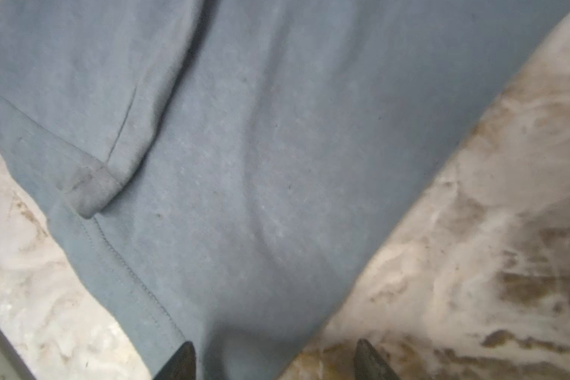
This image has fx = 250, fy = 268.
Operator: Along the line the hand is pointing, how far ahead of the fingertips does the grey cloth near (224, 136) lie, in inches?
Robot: Roughly 2.0 inches.
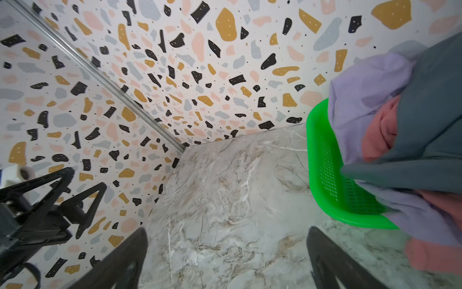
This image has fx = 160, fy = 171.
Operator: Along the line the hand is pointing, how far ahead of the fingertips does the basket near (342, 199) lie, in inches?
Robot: Roughly 6.9 inches.
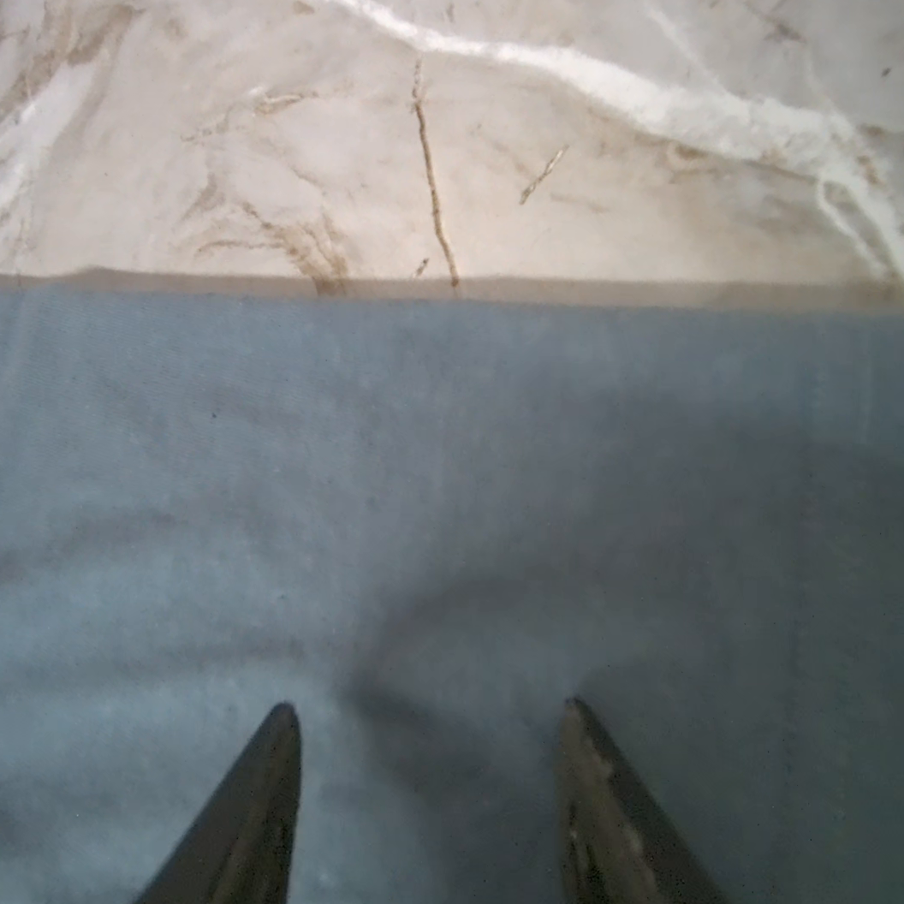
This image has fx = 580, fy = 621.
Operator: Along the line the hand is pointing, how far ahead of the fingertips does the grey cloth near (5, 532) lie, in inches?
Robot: Roughly 2.1 inches.
